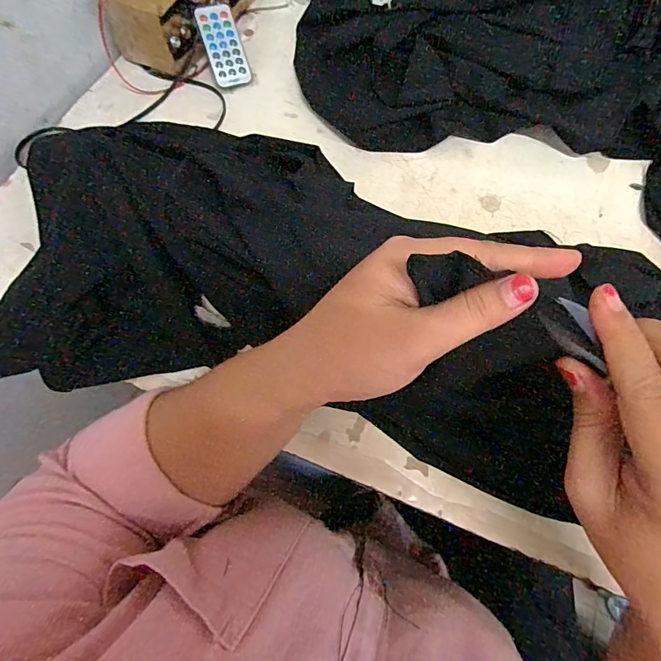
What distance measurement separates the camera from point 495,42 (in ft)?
1.37

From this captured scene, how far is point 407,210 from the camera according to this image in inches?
16.11

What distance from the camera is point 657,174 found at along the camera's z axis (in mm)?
395

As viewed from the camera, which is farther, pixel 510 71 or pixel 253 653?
pixel 510 71

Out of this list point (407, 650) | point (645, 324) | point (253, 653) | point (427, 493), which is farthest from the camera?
point (427, 493)

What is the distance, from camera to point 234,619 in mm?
221

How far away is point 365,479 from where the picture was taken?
345 mm

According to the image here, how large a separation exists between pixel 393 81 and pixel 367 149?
0.08 meters

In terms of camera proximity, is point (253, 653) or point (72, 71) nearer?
point (253, 653)

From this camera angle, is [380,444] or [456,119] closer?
[380,444]

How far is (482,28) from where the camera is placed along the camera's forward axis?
0.42 meters

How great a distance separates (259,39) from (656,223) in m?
0.47

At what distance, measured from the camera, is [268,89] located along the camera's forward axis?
46.0 centimetres

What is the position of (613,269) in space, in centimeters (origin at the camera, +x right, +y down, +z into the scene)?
(22.0, -4.8, 32.0)

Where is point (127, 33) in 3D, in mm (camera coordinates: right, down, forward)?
(-205, -306, 431)

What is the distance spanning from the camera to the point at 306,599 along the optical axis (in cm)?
24.6

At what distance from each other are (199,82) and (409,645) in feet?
1.71

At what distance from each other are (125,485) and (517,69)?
1.637 feet

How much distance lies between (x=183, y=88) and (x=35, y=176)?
18.8cm

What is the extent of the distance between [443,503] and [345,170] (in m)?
0.31

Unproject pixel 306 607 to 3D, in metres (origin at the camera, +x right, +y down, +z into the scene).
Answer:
(-0.010, 0.137, 0.243)

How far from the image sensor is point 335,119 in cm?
44.6

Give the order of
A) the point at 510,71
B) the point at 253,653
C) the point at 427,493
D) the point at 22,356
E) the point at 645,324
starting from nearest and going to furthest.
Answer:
the point at 645,324 < the point at 253,653 < the point at 427,493 < the point at 22,356 < the point at 510,71
